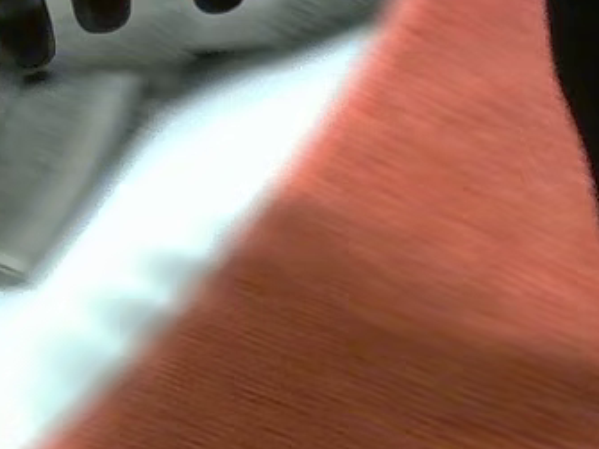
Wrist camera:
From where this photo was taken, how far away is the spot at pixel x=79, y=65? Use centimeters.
34.2 centimeters.
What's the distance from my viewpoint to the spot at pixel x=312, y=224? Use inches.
8.3 inches.
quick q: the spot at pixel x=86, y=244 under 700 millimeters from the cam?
Yes.
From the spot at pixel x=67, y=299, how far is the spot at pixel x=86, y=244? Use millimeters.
33 millimeters.
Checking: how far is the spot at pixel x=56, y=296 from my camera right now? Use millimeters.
278 millimeters.
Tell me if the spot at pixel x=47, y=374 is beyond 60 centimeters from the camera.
No.
